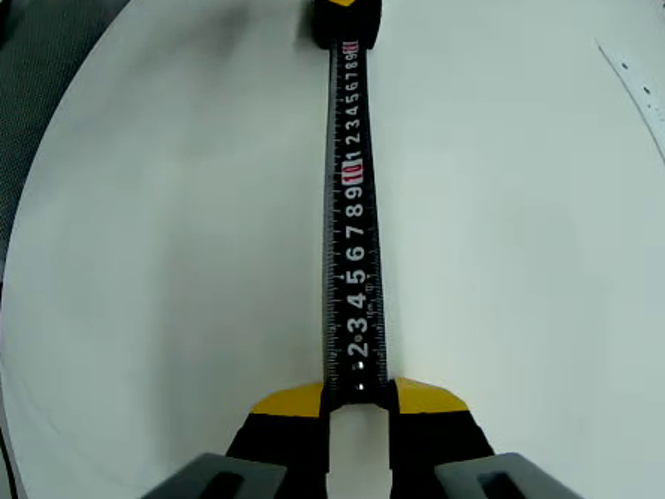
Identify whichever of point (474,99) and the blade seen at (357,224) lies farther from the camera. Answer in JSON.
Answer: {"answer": "point (474,99)"}
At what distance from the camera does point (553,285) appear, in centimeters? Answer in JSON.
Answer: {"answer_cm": 13}
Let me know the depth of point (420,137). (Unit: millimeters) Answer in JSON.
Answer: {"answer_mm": 161}
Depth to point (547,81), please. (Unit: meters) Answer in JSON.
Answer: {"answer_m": 0.17}
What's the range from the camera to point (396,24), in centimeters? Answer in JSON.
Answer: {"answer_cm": 19}
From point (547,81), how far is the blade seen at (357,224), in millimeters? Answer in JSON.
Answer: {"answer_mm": 189}
